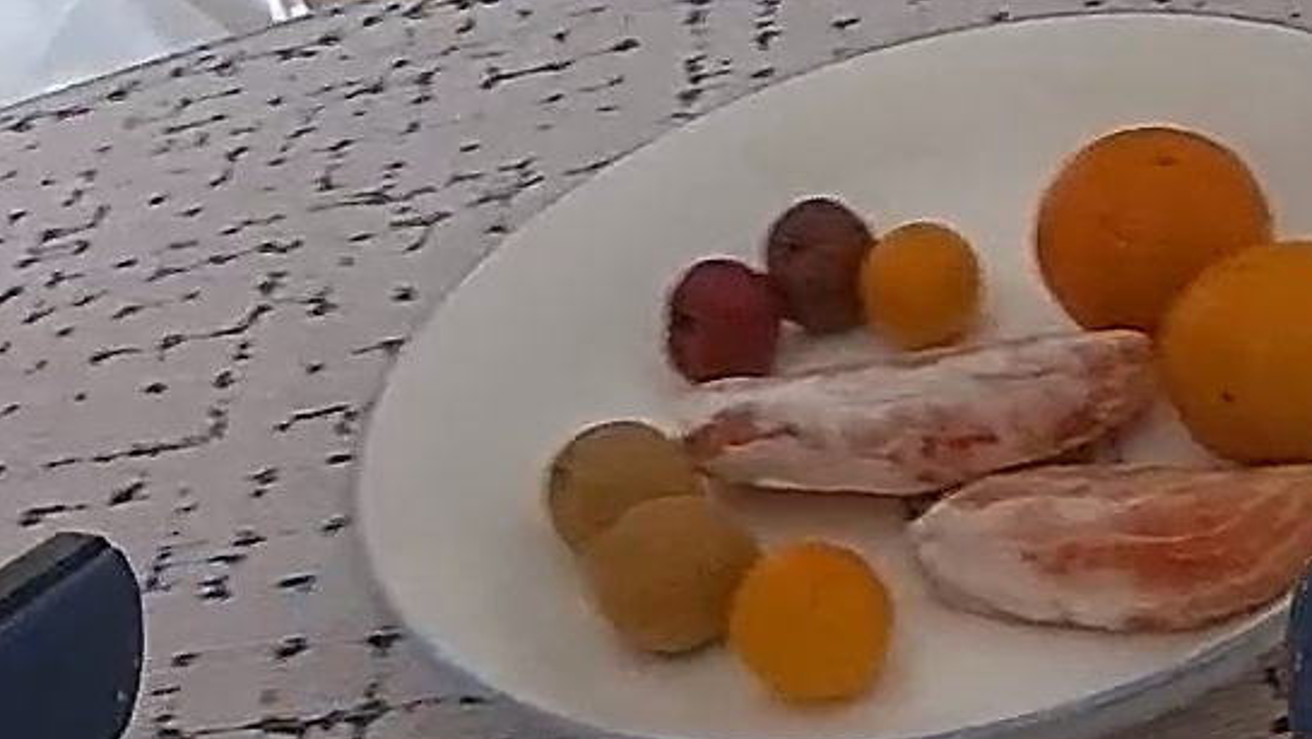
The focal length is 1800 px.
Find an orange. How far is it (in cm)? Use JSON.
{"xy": [1139, 213], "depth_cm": 30.5}
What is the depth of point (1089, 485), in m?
0.260
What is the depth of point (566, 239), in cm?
36.4
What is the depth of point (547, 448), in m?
0.329
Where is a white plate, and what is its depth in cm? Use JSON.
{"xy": [552, 343], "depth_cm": 34.8}
